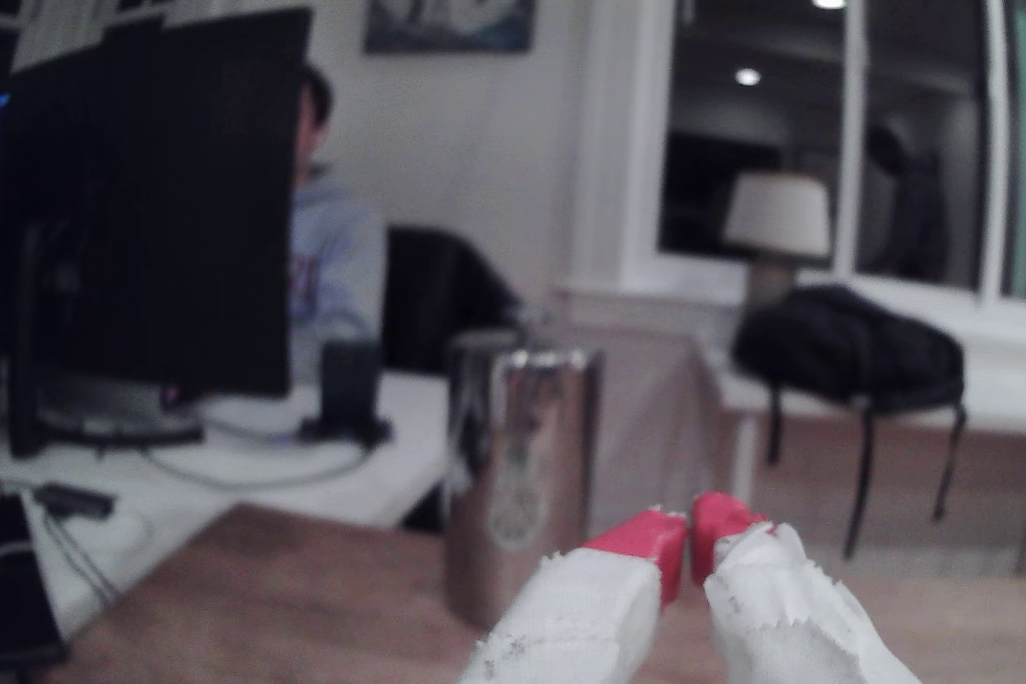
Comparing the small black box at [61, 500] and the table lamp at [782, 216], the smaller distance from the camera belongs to the small black box.
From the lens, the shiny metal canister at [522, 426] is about 41.5 centimetres away.
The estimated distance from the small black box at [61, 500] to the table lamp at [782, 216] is 119.5 centimetres.
